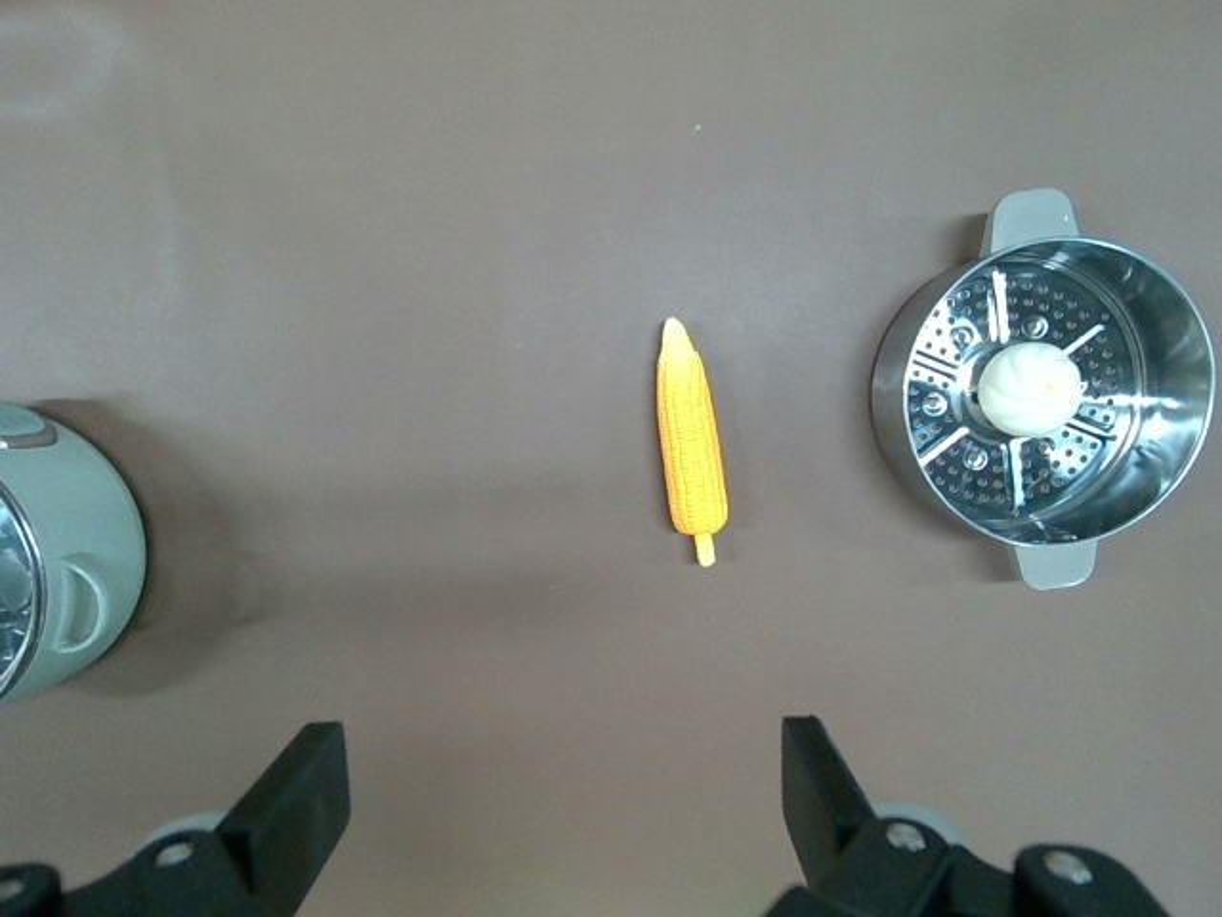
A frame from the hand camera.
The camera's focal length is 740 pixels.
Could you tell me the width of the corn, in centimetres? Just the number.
4.7
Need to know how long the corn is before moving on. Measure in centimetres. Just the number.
21.2
